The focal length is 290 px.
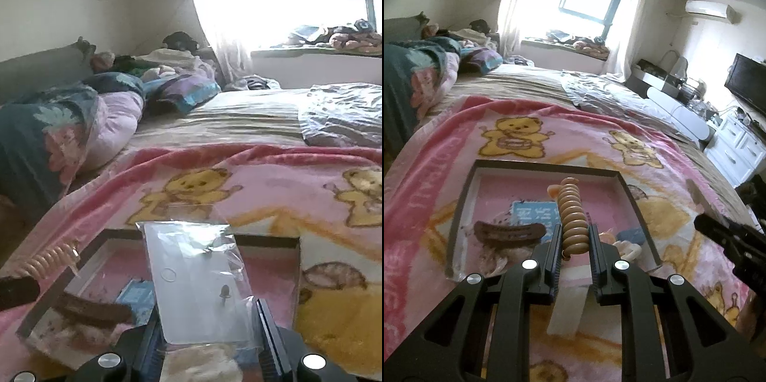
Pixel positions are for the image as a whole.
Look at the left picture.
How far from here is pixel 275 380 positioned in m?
0.065

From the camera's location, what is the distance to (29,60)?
5.072 ft

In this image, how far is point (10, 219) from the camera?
0.595 m

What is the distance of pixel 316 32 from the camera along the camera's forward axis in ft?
7.615

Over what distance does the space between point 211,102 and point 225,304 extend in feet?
4.703

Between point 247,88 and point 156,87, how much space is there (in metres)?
1.142

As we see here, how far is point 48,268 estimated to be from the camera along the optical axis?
18.8cm

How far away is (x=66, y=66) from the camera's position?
5.710 feet

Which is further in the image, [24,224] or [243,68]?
[243,68]

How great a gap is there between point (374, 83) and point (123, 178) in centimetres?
258.3

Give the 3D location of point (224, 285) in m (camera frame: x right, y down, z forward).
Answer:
(0.013, 0.037, 0.110)

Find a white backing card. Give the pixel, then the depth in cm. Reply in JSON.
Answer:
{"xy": [195, 284], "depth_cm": 10.8}

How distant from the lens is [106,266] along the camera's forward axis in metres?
0.415

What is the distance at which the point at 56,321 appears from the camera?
0.279 metres

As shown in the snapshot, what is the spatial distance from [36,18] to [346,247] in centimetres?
234.7

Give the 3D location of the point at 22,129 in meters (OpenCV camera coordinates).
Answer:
(-0.364, -0.146, 0.539)

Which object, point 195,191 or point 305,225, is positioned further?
point 195,191

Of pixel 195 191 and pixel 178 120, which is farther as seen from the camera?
pixel 178 120
